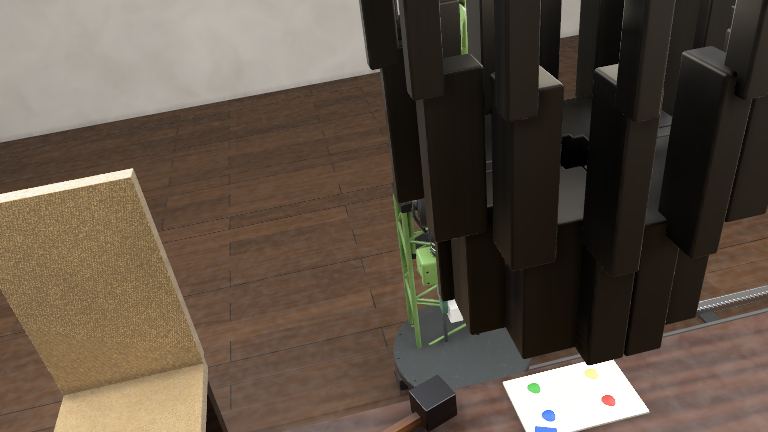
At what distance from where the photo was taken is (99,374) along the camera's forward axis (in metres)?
1.969

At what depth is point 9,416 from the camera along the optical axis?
2580 millimetres

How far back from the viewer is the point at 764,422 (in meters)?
1.316

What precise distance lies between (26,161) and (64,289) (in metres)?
3.350

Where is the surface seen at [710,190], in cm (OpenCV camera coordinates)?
(17.3, -1.4, 33.5)

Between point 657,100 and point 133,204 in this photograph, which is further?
point 133,204

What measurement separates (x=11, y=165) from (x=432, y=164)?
16.482 feet

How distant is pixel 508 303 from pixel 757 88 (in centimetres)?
21.3

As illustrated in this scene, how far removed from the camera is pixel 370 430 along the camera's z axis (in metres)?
1.411

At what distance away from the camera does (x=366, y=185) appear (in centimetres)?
377.5

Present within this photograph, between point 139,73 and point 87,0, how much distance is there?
614 mm

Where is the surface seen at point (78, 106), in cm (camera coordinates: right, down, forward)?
(-238.1, -85.4, 492.2)

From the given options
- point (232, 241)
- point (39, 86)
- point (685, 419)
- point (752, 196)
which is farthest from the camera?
point (39, 86)

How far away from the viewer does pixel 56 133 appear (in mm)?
4971

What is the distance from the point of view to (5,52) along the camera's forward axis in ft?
15.123

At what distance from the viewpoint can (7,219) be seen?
1637 millimetres

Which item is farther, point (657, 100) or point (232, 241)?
point (232, 241)

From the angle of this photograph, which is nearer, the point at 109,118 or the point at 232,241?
the point at 232,241

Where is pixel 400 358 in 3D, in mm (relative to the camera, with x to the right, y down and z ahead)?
(59, 508, 2250)

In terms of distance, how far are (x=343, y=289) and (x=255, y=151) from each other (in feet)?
5.506

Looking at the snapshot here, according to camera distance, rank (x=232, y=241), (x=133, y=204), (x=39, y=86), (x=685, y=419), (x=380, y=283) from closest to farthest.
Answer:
(x=685, y=419) < (x=133, y=204) < (x=380, y=283) < (x=232, y=241) < (x=39, y=86)

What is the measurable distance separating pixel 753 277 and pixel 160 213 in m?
3.135

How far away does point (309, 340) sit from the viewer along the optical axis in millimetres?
2746
